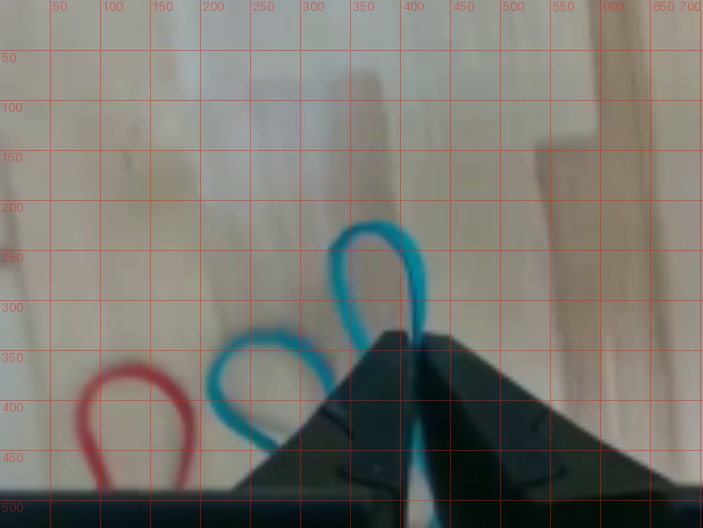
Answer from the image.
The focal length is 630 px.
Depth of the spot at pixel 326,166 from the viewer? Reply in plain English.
It's 137 millimetres away.
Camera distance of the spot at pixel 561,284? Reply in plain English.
135 millimetres.
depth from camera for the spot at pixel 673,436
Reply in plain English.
That's 138 millimetres.
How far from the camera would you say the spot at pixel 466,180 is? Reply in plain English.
134 millimetres or so.
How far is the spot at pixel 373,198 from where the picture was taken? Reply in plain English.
Roughly 137 millimetres from the viewpoint.
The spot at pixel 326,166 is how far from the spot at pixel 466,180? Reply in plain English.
I get 30 millimetres.
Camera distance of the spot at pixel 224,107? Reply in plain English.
Estimated at 137 millimetres.
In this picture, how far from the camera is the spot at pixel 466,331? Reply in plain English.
139 millimetres, roughly.
